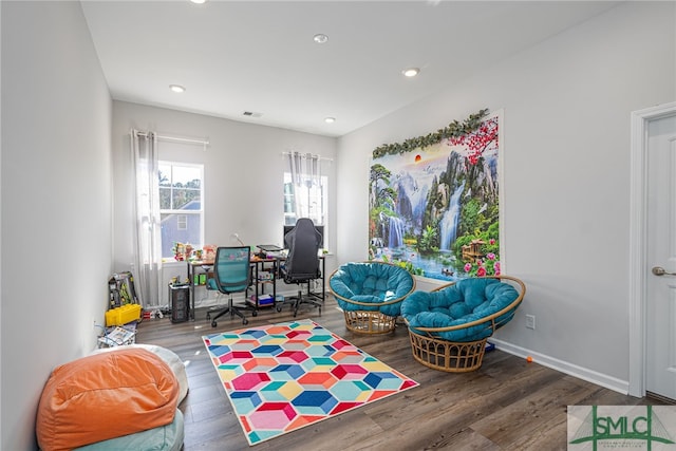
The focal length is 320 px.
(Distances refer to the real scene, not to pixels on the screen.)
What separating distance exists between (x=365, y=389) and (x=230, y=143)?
407 cm

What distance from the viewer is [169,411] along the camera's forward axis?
67.7 inches

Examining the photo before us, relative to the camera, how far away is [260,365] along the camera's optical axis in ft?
9.29

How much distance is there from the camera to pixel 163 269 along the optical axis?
4.50 meters

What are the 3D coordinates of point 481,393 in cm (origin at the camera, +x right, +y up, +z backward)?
(107, -126, -240)

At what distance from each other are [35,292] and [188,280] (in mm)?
3002

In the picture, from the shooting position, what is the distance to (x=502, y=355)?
10.1 ft

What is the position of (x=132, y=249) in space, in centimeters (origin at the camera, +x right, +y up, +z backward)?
(-277, -33, -430)

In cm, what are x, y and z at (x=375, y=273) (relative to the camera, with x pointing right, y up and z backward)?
(51, -64, -432)

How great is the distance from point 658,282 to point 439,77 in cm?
268

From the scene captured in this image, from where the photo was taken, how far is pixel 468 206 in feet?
11.5

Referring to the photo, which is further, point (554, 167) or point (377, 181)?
point (377, 181)

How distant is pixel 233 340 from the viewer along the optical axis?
11.3 feet

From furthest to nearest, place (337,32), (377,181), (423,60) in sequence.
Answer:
(377,181), (423,60), (337,32)

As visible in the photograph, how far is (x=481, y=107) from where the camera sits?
3404 mm

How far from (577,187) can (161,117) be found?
16.4ft

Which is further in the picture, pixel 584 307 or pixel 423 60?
pixel 423 60

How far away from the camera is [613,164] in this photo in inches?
96.4

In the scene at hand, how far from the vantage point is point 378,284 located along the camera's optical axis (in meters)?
4.21

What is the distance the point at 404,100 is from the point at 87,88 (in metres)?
3.40

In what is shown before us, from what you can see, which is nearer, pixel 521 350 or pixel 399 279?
pixel 521 350

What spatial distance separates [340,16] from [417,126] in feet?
6.59

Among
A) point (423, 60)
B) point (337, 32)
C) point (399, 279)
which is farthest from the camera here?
point (399, 279)
